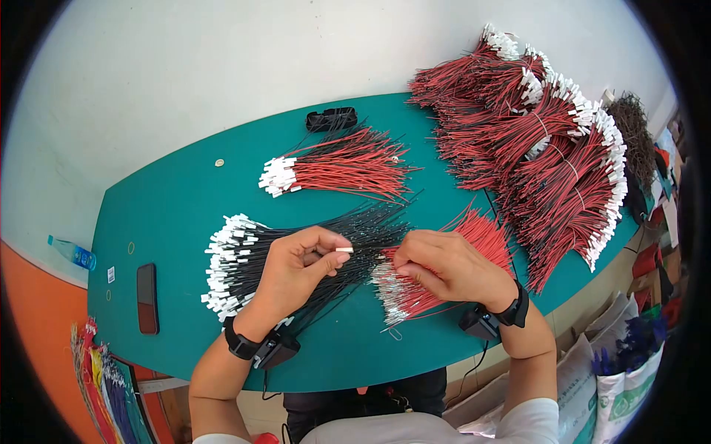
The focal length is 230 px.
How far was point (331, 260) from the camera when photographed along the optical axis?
24.8 cm

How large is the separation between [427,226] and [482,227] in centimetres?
10.5

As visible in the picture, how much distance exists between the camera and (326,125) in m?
0.44

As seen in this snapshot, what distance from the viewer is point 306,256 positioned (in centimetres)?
27.3

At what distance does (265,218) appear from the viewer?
0.40m

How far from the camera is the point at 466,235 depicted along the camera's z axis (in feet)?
1.13

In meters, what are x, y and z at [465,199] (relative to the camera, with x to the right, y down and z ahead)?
(0.219, -0.031, 0.380)

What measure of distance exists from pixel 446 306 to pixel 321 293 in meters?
0.19

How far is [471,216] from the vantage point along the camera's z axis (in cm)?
36.2

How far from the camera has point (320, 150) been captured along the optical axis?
0.41 meters

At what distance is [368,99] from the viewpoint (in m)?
0.50

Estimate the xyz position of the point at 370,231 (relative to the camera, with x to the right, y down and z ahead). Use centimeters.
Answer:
(3.6, 2.5, 36.1)

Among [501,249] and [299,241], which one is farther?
[501,249]

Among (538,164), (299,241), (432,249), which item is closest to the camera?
(432,249)

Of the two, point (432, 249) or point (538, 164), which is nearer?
point (432, 249)

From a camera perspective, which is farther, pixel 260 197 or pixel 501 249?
pixel 260 197

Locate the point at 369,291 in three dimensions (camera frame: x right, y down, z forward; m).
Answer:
(0.032, 0.113, 0.326)

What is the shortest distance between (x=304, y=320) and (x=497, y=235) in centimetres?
35.2

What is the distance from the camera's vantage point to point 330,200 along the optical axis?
0.40 m

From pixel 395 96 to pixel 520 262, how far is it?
1.521 ft

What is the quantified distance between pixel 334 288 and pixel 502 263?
0.930 ft

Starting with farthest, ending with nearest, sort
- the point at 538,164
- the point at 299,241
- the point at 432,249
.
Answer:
the point at 538,164 > the point at 299,241 > the point at 432,249

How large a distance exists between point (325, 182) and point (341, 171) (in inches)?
1.40
